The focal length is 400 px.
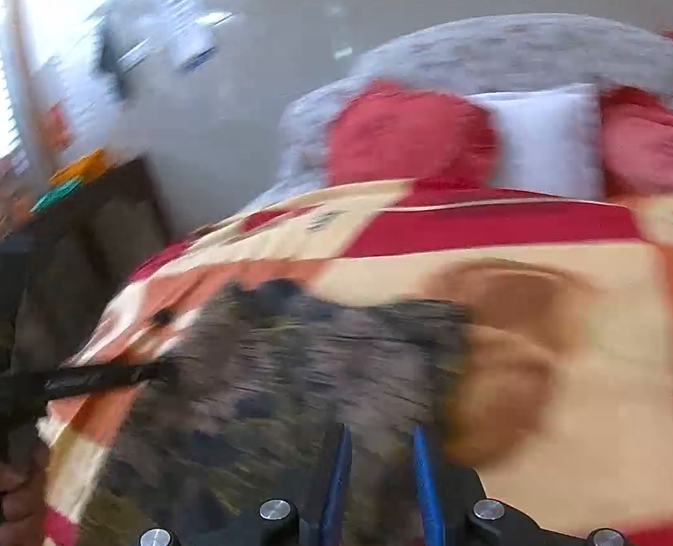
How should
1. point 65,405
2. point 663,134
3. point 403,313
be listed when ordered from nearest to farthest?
point 403,313 → point 65,405 → point 663,134

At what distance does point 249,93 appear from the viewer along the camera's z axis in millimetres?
1330

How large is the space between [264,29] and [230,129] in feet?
1.363

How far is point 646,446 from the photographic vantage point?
0.511 ft

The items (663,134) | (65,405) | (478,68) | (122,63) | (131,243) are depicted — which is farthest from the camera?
(131,243)

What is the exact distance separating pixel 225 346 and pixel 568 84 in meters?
0.865

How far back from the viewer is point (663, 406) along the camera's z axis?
0.552 feet

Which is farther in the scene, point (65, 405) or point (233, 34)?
point (233, 34)

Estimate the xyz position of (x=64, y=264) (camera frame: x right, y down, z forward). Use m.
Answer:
(-1.422, -0.101, 1.709)

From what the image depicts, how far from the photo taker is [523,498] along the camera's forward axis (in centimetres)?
16.6

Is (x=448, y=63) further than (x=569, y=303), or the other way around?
(x=448, y=63)

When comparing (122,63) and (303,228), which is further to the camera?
(122,63)

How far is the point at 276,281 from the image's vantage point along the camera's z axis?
1.245ft

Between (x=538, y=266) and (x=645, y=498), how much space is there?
0.643 feet

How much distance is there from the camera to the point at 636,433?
16.4 cm

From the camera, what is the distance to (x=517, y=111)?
0.692 m

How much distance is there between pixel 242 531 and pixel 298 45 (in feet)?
4.566

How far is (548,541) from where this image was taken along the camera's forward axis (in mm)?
56

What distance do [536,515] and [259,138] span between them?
4.787 ft

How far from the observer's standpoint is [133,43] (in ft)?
4.516

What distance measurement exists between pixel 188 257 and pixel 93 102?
1.723m

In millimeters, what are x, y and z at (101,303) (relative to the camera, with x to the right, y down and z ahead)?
(-1334, 120, 1951)

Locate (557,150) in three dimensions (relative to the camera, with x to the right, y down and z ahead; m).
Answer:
(0.414, -0.253, 0.654)
